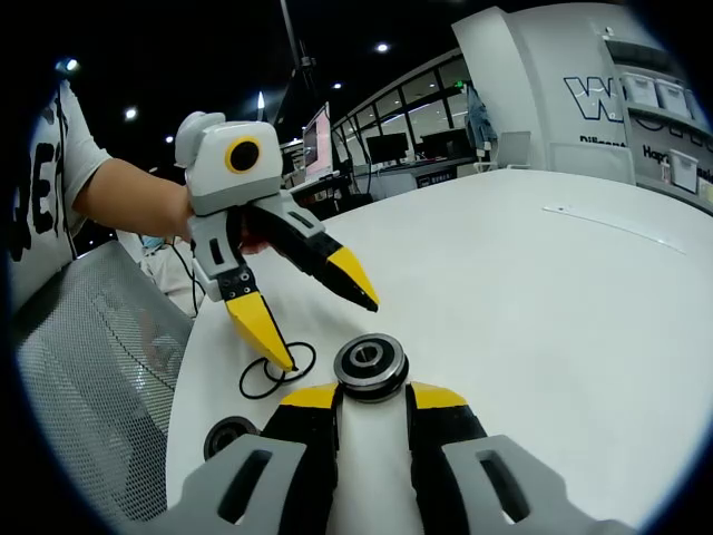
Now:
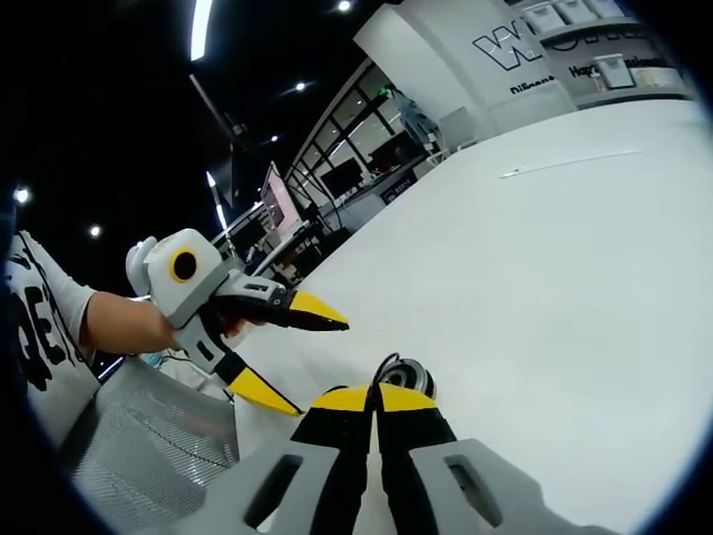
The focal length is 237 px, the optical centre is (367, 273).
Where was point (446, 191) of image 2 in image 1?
[484, 197]
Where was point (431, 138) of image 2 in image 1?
[486, 147]
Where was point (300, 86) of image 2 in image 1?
[382, 47]
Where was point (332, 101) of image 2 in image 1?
[406, 74]
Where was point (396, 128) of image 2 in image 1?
[456, 123]
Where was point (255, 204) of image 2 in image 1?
[294, 140]
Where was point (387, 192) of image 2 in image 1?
[423, 177]
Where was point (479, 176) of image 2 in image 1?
[522, 198]
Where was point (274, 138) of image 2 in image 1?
[337, 86]
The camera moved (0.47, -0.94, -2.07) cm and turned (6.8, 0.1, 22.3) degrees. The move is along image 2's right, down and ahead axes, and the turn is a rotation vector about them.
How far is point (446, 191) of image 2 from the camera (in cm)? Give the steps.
In image 1: (484, 197)
Lens distortion: too large to triangulate
Depth by eye ≈ 51.4 cm
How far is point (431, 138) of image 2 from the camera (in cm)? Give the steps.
In image 1: (486, 147)
Lens distortion: too large to triangulate
Depth by eye ≈ 200.8 cm
